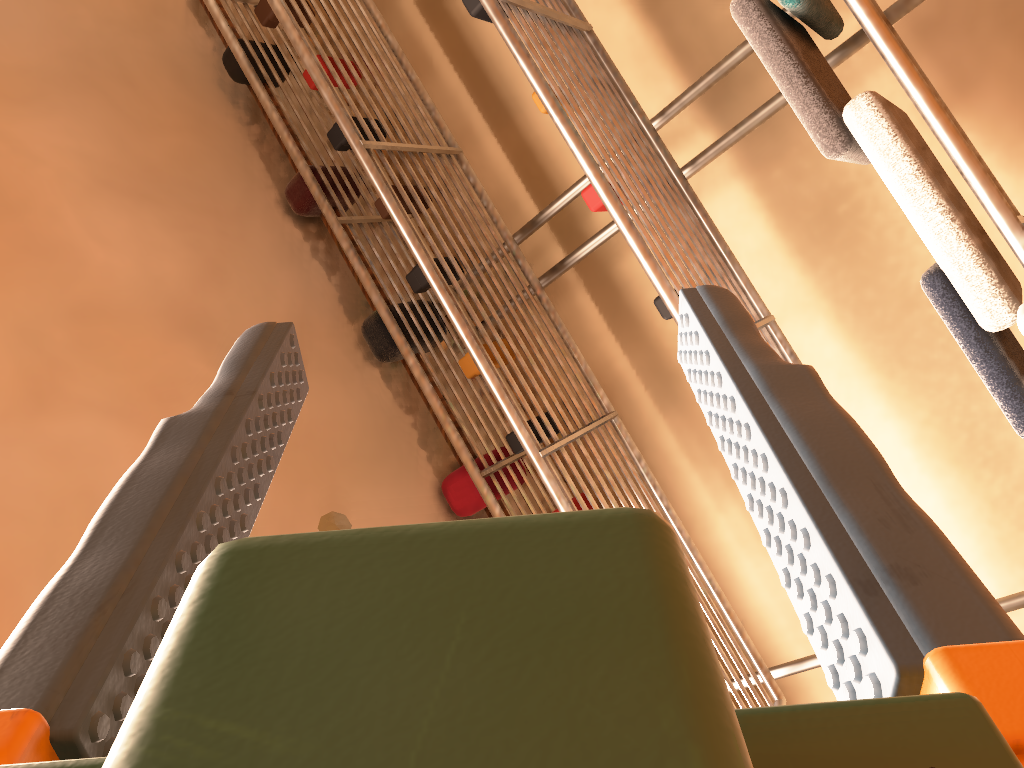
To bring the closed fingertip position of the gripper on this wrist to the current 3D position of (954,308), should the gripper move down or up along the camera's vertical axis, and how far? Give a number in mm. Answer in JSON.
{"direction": "up", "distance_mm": 141}

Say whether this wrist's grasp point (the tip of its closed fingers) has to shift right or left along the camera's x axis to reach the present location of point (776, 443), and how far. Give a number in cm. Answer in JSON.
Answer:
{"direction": "right", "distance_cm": 4.3}

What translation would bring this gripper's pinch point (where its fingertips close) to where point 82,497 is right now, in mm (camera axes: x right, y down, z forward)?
(-1004, 276, 1663)

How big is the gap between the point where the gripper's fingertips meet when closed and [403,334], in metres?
2.426

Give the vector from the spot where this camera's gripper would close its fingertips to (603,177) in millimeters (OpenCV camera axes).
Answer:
(220, -477, 1669)

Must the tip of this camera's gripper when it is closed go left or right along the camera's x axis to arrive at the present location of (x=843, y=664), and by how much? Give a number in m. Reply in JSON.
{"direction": "right", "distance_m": 0.043}

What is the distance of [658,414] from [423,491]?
2.881ft

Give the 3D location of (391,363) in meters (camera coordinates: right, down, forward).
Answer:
(-0.435, -0.074, 2.814)

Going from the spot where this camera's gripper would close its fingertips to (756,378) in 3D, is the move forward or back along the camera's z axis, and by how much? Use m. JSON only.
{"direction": "back", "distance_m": 0.042}

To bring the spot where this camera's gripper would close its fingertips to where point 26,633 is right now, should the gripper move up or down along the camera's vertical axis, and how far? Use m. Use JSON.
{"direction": "down", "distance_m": 0.038}

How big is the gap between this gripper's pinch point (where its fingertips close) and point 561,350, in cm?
241.8

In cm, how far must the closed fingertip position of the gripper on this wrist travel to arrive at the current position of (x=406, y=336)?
249.3

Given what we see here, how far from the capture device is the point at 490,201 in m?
2.671

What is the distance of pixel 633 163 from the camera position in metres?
2.109

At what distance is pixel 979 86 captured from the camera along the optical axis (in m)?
2.095

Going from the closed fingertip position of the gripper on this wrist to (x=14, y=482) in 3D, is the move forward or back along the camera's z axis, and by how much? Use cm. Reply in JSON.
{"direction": "forward", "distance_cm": 157.5}

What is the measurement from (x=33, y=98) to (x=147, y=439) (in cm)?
110.7

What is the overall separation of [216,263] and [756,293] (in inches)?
65.21

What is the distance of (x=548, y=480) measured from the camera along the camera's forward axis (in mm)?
2155

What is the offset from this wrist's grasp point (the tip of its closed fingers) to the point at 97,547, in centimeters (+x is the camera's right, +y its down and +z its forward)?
(-5.0, 3.1, -6.6)
